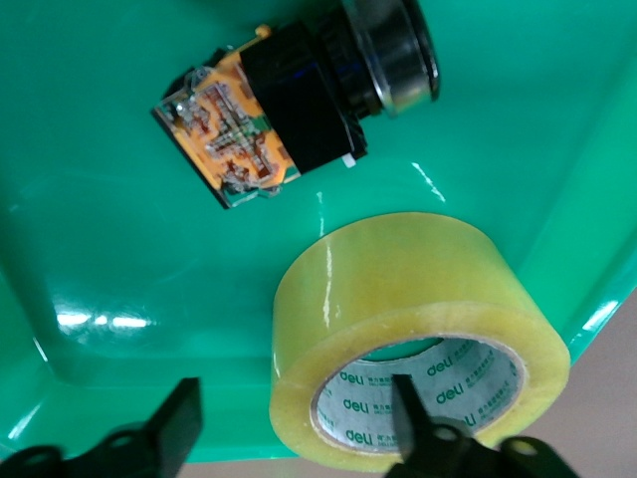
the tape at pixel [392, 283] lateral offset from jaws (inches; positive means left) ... -1.3
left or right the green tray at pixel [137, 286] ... left
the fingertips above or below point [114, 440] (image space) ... above
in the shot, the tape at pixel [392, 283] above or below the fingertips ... above
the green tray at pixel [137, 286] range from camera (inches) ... 6.2
